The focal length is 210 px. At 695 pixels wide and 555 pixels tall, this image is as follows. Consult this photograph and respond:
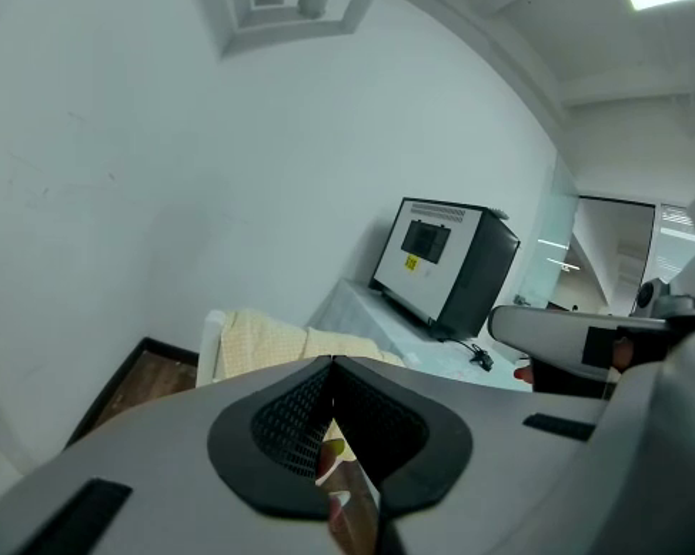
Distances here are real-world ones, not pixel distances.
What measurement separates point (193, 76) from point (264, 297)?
1131 millimetres

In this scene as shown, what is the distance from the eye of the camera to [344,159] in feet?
3.041

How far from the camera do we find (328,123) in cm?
84.8

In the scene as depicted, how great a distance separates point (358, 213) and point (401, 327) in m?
0.582

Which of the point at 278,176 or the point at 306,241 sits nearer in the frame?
the point at 278,176

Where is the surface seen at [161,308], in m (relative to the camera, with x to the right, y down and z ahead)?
(-0.927, 0.187, 0.876)

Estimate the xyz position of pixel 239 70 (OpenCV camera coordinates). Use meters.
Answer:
(-0.485, -0.930, 0.639)

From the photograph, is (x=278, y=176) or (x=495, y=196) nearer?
(x=278, y=176)

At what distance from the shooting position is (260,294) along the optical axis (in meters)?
1.019

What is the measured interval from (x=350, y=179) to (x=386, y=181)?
7.61 inches

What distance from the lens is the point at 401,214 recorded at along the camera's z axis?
938mm

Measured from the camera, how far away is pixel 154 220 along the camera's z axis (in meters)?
0.742

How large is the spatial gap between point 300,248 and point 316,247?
0.253 ft

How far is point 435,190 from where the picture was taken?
1125 mm

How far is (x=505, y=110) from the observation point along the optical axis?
1119 millimetres

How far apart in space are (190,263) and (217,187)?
37.8 centimetres

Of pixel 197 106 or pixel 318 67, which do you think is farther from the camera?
pixel 318 67

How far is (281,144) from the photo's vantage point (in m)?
0.823

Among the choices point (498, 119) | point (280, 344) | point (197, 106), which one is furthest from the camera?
point (498, 119)

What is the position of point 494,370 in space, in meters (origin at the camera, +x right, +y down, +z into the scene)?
(0.516, 0.337, 0.672)

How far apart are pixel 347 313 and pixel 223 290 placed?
1.982ft

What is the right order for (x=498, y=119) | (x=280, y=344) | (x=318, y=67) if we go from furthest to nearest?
(x=498, y=119), (x=318, y=67), (x=280, y=344)

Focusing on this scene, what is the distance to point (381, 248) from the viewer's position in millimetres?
1140
